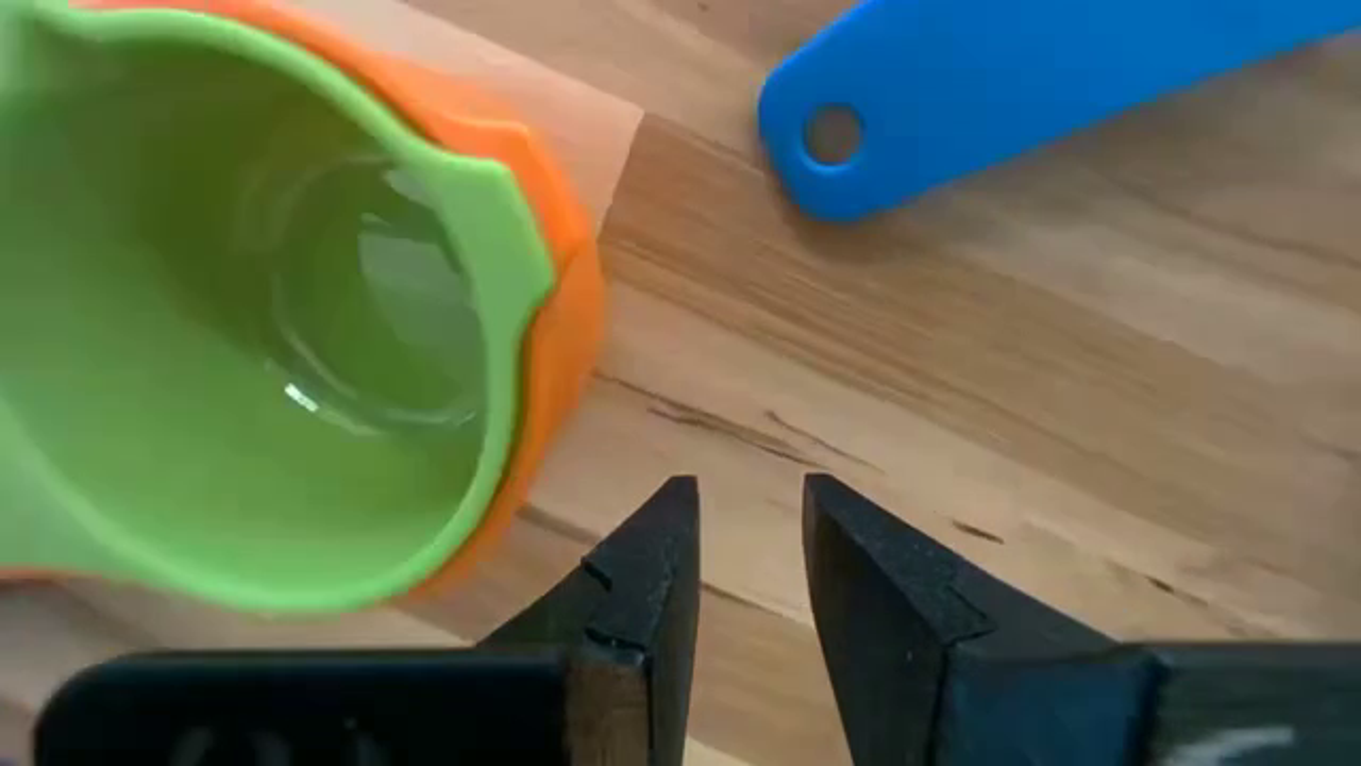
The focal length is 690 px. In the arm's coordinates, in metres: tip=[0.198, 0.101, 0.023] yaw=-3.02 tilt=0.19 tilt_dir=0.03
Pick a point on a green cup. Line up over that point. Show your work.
Green cup: pixel (277, 269)
Going straight down, the gripper lands at: (777, 411)
Gap right in the picture ≈ -0.097 m
Gap up in the picture ≈ 0.030 m
Picture right, in the arm's axes = (cos(yaw), sin(yaw)) = (cos(-3.02), sin(-3.02)) = (-0.993, -0.121)
Picture up, in the arm's axes = (-sin(yaw), cos(yaw)) = (0.121, -0.993)
Move = gap right × picture right + gap up × picture up = -0.097 × (-0.993, -0.121) + 0.030 × (0.121, -0.993) = (0.100, -0.018) m
New position = tip + move = (0.198, 0.101) + (0.100, -0.018) = (0.298, 0.083) m
Distance to move = √(0.100² + (-0.018)²) = 0.102 m
Lined up to begin with (within 0.02 m)? 0.102 ≥ 0.02, so no
